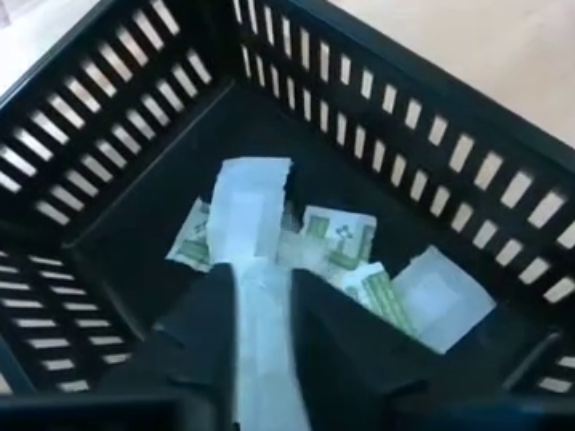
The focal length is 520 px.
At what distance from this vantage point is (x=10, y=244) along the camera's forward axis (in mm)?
146

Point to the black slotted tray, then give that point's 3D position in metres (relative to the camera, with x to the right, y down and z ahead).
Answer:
(103, 114), at (-0.058, -0.032, 0.155)

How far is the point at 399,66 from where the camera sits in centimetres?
11.6

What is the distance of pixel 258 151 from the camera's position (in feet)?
0.563

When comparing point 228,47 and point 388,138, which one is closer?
point 388,138

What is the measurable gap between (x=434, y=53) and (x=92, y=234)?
0.130 m

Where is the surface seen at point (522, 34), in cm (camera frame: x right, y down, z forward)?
(7.4, -5.8, 17.4)

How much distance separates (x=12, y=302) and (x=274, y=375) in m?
0.071

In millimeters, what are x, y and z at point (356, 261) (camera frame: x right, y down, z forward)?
(19, 13, 151)

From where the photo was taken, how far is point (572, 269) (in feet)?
0.400

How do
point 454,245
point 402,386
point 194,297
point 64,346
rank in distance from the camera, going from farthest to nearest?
point 454,245 → point 64,346 → point 194,297 → point 402,386

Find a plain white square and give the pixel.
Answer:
[438, 295]

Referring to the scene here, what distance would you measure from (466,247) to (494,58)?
0.219 feet

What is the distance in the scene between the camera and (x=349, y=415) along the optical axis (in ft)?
0.240

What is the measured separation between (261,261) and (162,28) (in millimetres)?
76

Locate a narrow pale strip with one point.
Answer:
(253, 252)

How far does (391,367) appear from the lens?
0.068m

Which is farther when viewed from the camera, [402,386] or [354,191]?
[354,191]

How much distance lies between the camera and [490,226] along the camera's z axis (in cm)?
14.0

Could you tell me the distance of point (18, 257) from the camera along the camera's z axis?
145 mm
